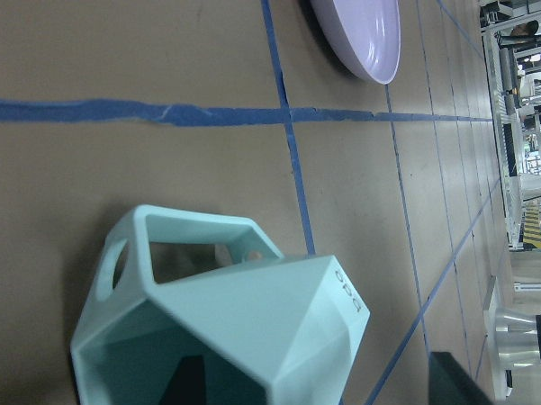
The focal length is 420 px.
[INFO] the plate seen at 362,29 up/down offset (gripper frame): up by 212 mm
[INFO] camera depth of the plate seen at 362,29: 407 mm
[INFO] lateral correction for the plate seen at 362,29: right
